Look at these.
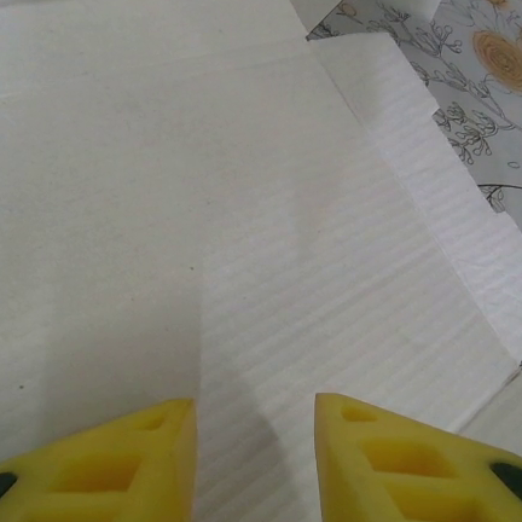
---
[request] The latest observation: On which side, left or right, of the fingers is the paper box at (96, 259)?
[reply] It's left for the paper box at (96, 259).
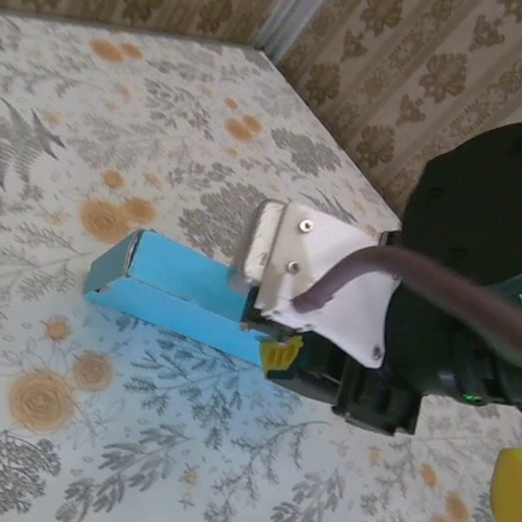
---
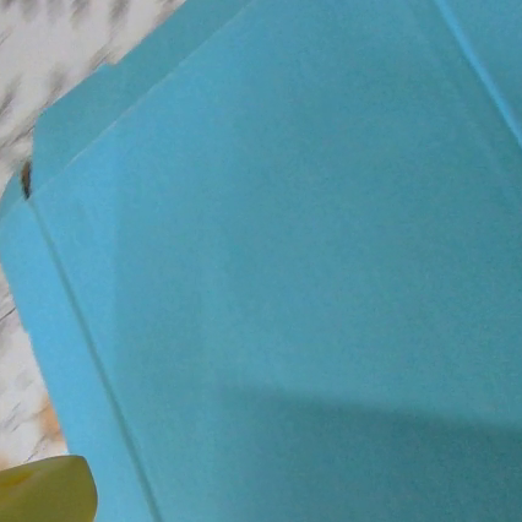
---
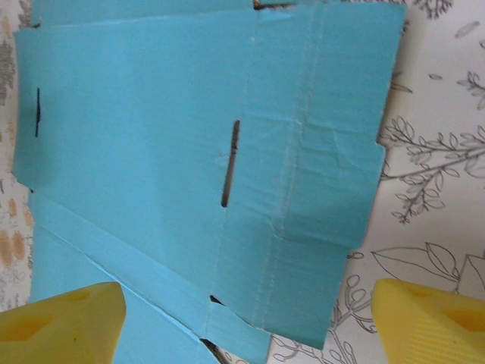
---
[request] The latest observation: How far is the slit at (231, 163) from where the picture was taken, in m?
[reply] Around 0.139m.
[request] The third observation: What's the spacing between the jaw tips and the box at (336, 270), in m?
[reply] About 0.046m.
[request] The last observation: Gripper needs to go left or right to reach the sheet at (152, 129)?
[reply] Going by the photo, left.
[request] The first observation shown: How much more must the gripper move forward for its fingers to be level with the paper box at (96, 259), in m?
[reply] Close to 0.027m.
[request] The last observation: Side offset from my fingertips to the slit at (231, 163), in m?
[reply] 0.007m left to line up with the slit at (231, 163).
